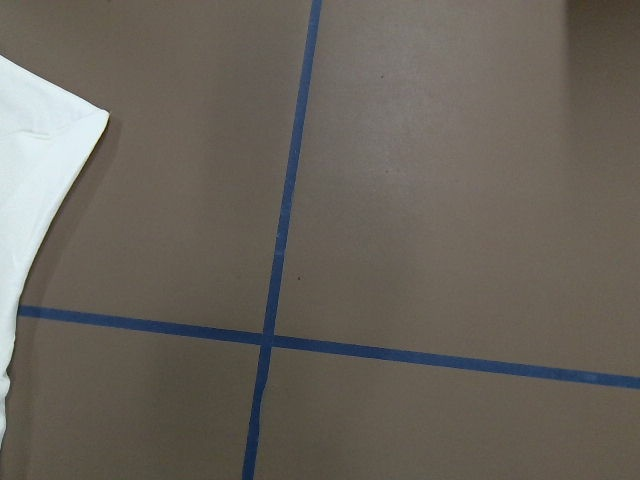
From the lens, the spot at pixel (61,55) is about 0.47 meters away.
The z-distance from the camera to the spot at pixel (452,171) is 0.43 meters.
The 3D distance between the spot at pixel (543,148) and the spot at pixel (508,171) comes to 0.04 meters.
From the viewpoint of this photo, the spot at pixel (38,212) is 0.43 meters away.
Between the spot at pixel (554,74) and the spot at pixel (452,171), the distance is 0.15 meters.
